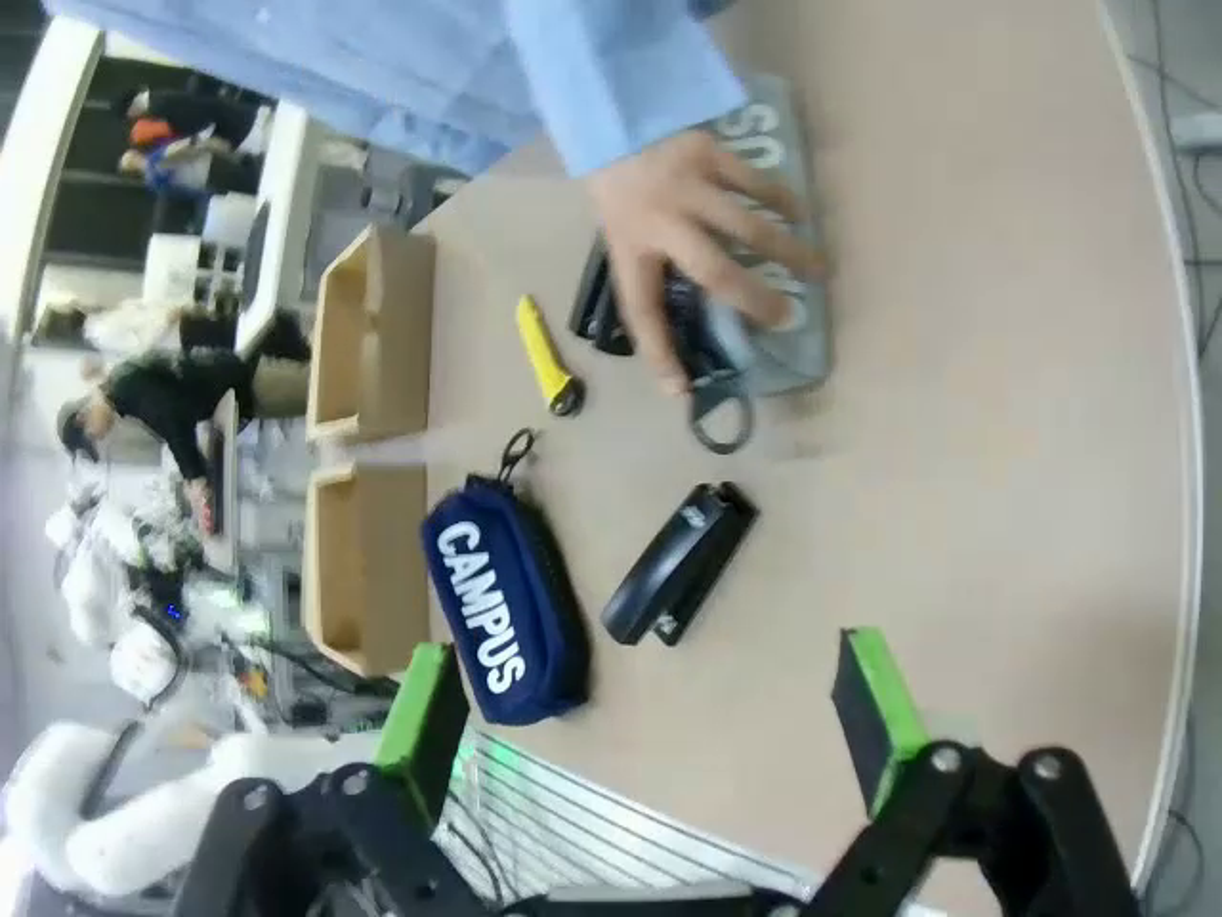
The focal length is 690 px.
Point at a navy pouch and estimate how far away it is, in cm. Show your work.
Location: (499, 574)
Edges: (440, 599), (564, 566)
Apparent span = √((564 - 440)² + (599 - 566)²) = 128 px
Real span ≈ 10.8 cm
Depth = focal length · real span / apparent span = 690 · 10.8 / 128 = 58.2 cm
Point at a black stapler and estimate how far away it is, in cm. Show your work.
Location: (659, 597)
Edges: (630, 642), (733, 486)
Apparent span = √((733 - 630)² + (642 - 486)²) = 187 px
Real span ≈ 11.8 cm
Depth = focal length · real span / apparent span = 690 · 11.8 / 187 = 43.5 cm
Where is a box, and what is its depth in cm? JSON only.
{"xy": [375, 297], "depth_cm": 74.8}
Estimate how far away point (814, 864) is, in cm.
35.8
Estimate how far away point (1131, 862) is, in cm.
21.8
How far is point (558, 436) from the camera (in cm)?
57.7
